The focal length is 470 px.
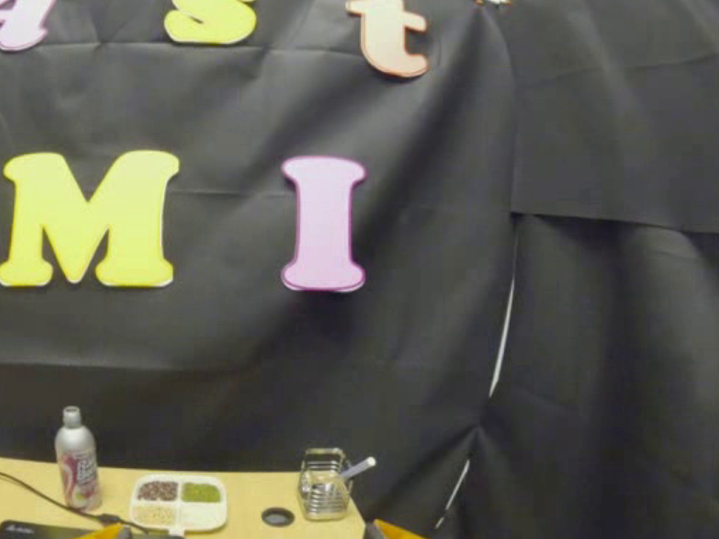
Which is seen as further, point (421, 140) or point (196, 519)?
point (421, 140)

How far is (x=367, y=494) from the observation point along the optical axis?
35.73 inches

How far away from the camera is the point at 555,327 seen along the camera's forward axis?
806 mm

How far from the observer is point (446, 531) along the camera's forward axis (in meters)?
0.936

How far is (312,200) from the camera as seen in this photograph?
86.0cm

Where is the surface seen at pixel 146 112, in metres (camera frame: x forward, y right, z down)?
(0.790, -0.387, -0.374)

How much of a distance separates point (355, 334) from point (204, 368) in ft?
1.000

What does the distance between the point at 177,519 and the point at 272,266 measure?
1.747ft

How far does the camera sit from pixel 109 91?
2.508 feet

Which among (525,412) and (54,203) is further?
(525,412)

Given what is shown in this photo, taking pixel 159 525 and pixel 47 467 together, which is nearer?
pixel 159 525

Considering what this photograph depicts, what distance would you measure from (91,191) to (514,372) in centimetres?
92.3

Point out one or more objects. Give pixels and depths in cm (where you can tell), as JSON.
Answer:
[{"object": "wire basket", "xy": [324, 483]}, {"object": "divided dish", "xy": [179, 501], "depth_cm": 58.4}]

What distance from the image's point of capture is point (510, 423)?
0.861 m

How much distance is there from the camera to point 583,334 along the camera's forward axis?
2.420ft

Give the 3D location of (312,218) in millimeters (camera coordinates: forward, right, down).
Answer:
(859, -85, -109)

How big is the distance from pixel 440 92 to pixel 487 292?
1.602ft

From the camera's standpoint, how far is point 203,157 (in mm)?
821
